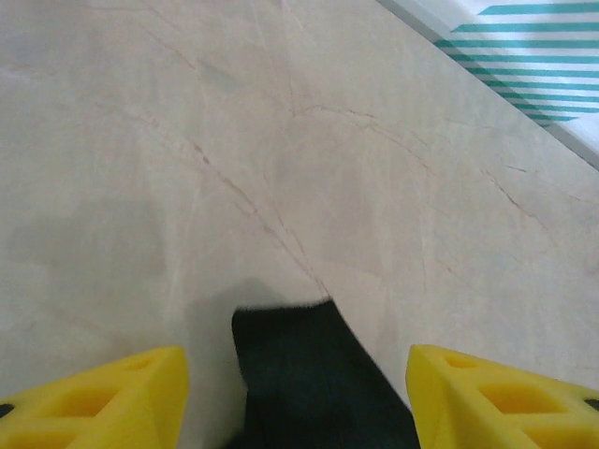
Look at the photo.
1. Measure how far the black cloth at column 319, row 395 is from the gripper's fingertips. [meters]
0.018 meters.
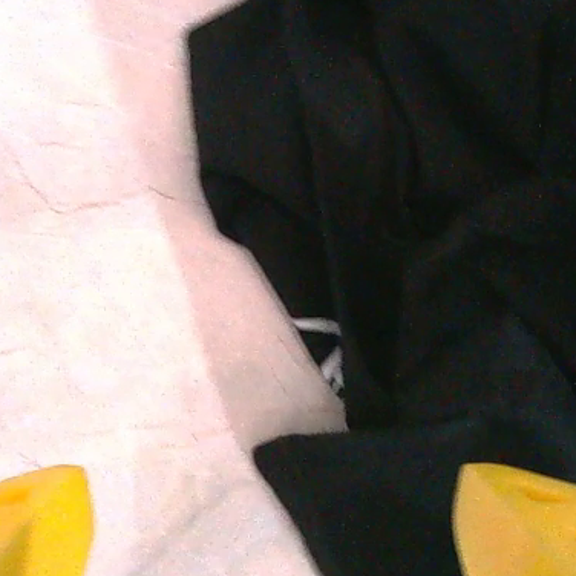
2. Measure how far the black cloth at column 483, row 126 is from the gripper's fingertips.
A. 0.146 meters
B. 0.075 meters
A. 0.146 meters
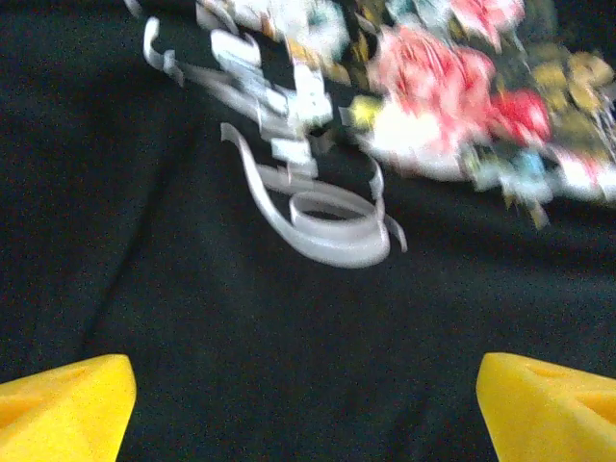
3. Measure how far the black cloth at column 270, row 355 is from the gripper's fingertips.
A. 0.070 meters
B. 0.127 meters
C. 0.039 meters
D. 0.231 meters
A. 0.070 meters
